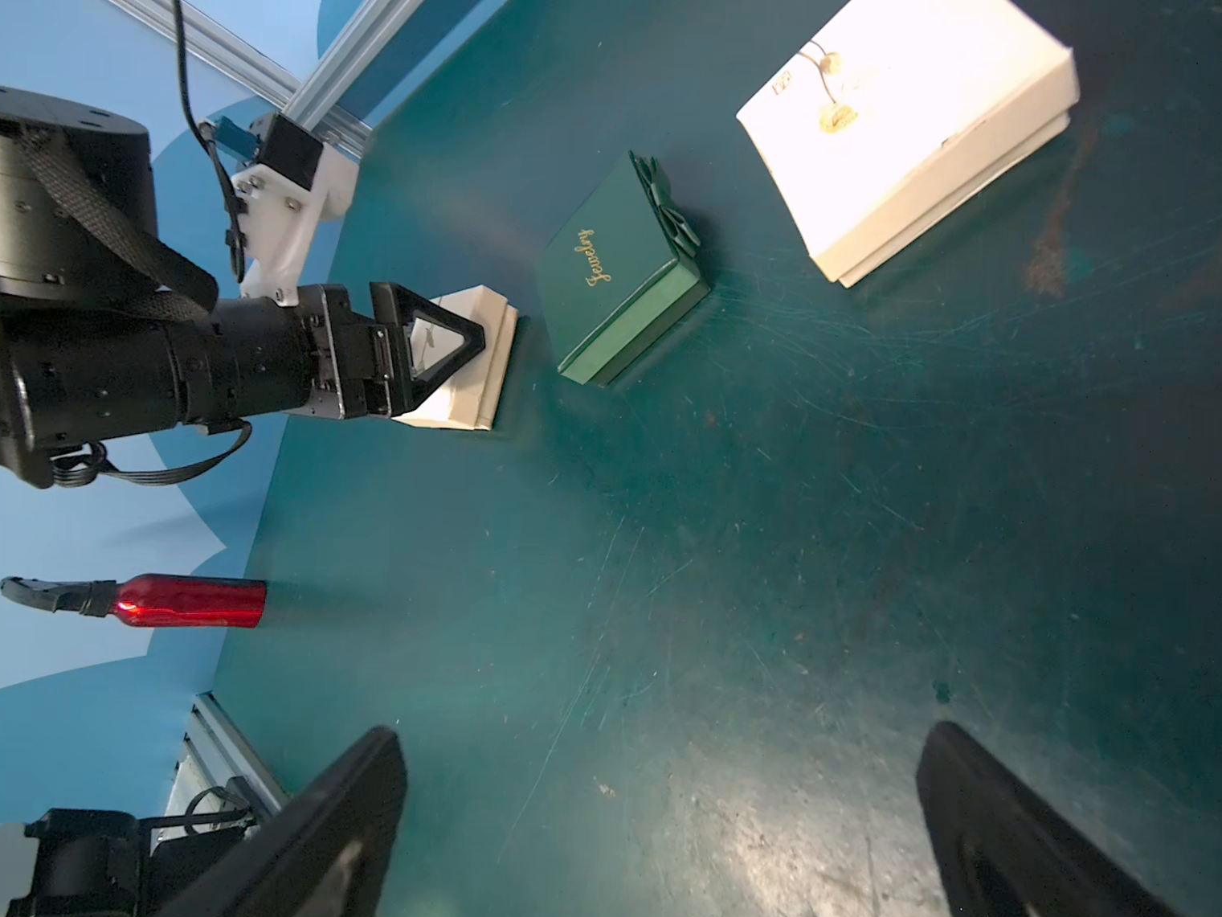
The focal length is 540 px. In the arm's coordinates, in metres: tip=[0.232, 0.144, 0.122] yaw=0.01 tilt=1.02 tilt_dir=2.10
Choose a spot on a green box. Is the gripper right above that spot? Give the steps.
Green box: pixel (619, 276)
Going straight down, the gripper lands at: (884, 737)
Error right in the image ≈ -0.087 m
Error up in the image ≈ 0.192 m
Image right, in the arm's axes = (cos(yaw), sin(yaw)) = (cos(0.01), sin(0.01)) = (1.000, 0.010)
Image up, in the arm's axes = (-sin(yaw), cos(yaw)) = (-0.010, 1.000)
Move = error right × image right + error up × image up = -0.087 × (1.000, 0.010) + 0.192 × (-0.010, 1.000) = (-0.089, 0.191) m
Goal = tip + move = (0.232, 0.144) + (-0.089, 0.191) = (0.143, 0.335) m
Length of the move = √((-0.089)² + 0.191²) = 0.211 m
Lined up (within 0.02 m)? 0.211 ≥ 0.02, so no
